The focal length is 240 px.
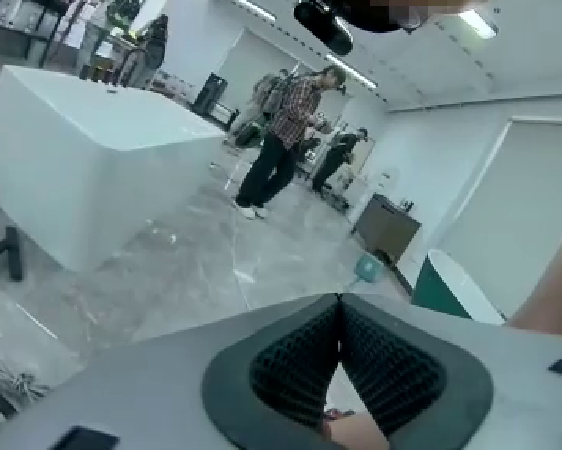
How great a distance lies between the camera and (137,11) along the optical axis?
4.546 meters

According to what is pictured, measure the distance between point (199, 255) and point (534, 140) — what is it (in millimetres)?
3401

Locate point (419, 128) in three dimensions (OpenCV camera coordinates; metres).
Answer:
(2.572, -1.788, 3.704)

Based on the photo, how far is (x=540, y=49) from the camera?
100.9cm

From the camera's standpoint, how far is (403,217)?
281.1 centimetres

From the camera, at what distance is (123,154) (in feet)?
2.667

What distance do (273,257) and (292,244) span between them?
0.410m

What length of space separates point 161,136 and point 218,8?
18.350 feet

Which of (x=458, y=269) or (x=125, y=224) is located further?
(x=458, y=269)

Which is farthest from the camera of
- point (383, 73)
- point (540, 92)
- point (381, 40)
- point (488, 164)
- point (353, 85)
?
point (353, 85)

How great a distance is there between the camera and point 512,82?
1.705 meters

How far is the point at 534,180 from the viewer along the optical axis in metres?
1.534

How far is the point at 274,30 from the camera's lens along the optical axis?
4.310m

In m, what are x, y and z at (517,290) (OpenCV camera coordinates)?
(2.034, 0.705, 1.495)

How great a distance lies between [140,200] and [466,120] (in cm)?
397.8

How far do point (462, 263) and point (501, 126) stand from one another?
1833 millimetres

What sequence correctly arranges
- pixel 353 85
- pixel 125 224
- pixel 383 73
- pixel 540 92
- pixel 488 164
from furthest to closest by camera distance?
pixel 353 85
pixel 383 73
pixel 488 164
pixel 540 92
pixel 125 224

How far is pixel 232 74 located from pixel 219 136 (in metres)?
4.108

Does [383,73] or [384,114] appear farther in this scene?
[384,114]

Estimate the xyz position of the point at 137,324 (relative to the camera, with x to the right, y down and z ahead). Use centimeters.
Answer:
(-59.7, 42.1, 94.7)

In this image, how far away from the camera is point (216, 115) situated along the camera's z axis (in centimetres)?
536.8

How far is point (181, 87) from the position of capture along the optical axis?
520.2 centimetres
